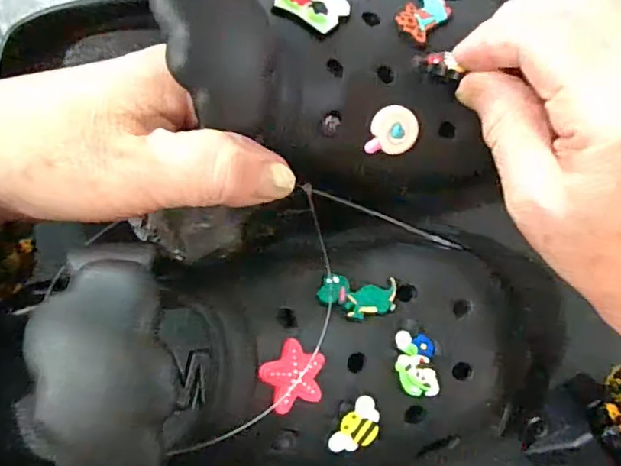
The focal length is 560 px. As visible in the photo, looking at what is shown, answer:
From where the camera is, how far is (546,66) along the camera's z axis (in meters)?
0.18

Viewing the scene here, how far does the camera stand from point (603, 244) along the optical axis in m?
0.18

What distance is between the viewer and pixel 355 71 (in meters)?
0.22

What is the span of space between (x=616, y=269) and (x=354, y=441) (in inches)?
4.28

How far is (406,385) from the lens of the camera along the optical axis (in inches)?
8.30

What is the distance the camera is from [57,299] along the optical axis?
15.8cm

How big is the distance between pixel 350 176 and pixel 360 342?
67 millimetres

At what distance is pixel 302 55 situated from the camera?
0.21 meters

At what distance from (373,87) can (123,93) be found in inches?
3.83

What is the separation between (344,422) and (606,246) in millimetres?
108

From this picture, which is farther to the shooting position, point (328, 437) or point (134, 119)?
point (328, 437)

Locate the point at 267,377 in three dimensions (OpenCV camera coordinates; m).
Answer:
(-0.015, 0.049, 0.193)

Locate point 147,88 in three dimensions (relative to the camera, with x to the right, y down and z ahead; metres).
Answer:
(-0.052, -0.046, 0.178)

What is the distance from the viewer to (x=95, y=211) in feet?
0.57

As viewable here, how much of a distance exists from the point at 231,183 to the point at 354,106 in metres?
0.07

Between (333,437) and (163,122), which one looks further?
(333,437)

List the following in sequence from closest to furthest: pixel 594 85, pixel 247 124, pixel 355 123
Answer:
pixel 594 85 → pixel 247 124 → pixel 355 123

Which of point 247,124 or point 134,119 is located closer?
point 134,119

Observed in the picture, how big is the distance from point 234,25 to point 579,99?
4.37 inches

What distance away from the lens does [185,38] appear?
177mm

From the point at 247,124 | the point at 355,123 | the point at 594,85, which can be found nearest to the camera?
the point at 594,85

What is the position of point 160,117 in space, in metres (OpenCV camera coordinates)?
(-0.048, -0.037, 0.182)

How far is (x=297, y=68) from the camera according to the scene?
20.5 cm
